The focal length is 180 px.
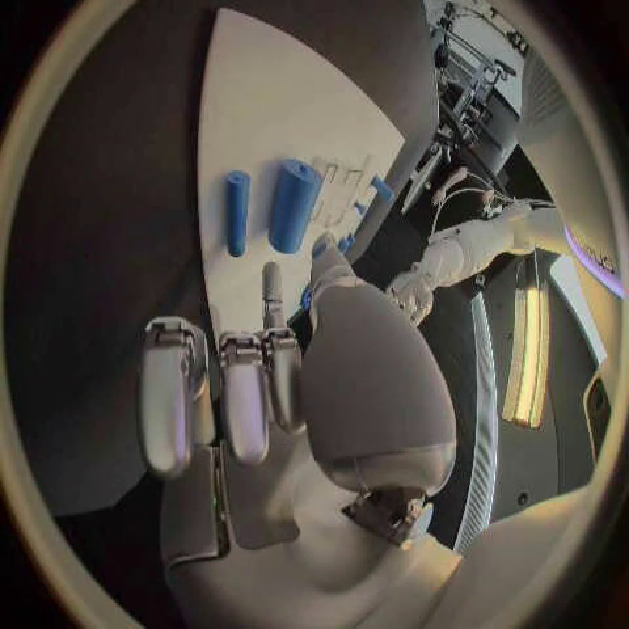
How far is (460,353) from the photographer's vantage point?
1.552 meters

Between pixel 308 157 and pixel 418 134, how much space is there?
408mm

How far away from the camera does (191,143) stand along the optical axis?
62 mm

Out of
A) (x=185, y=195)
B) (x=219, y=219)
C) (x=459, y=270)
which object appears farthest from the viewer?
(x=459, y=270)

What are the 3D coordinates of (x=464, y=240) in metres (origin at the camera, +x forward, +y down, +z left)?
(0.323, -0.143, -0.378)

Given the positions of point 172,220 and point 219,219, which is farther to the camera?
point 219,219

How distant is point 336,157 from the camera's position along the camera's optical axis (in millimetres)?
161

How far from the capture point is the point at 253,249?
16.0 centimetres

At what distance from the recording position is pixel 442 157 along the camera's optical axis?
1.036 meters

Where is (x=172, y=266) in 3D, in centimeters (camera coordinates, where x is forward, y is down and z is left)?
(9.8, -2.6, 9.6)

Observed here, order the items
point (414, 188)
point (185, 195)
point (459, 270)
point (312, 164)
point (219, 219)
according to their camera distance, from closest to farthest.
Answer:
point (185, 195) < point (219, 219) < point (312, 164) < point (459, 270) < point (414, 188)

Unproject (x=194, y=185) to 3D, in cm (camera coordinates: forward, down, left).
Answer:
(7.9, -6.0, 6.8)

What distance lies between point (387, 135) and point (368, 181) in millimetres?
71

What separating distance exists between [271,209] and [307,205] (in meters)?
0.036

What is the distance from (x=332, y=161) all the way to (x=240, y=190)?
99 mm

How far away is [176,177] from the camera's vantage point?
67 millimetres

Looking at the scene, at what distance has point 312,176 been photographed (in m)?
0.116

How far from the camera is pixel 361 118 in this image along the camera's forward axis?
0.141 metres

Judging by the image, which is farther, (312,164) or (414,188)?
(414,188)

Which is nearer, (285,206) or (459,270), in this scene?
(285,206)

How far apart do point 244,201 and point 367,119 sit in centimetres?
17.0

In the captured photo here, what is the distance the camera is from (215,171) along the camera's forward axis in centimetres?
8.1
